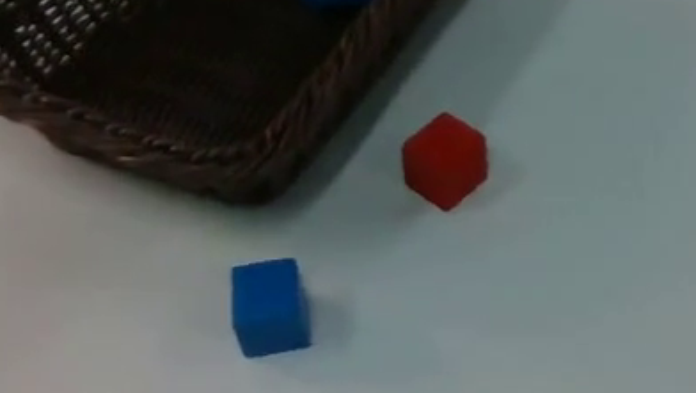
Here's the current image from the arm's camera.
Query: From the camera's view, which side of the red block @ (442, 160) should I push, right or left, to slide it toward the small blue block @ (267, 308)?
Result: right
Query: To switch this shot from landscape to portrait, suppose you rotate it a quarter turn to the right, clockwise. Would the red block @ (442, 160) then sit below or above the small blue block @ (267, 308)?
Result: below
